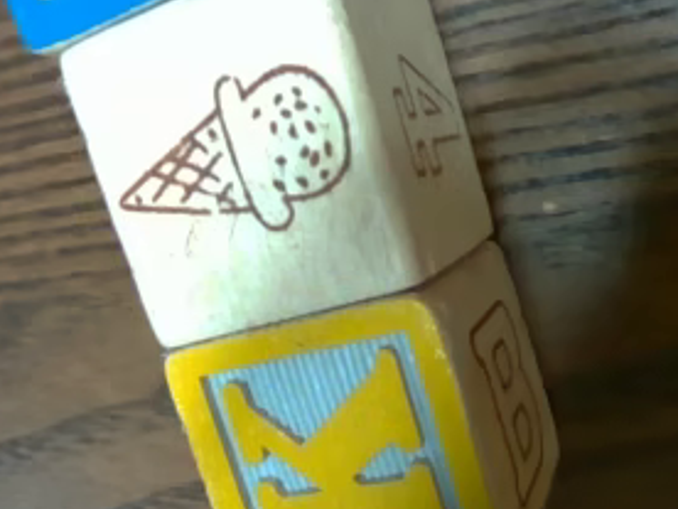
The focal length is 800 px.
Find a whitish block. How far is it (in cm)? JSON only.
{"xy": [264, 99], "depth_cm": 7.3}
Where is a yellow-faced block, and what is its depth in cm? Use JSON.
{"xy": [362, 409], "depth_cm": 7.7}
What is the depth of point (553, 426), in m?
0.10
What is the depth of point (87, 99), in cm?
7.9
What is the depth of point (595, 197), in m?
0.09
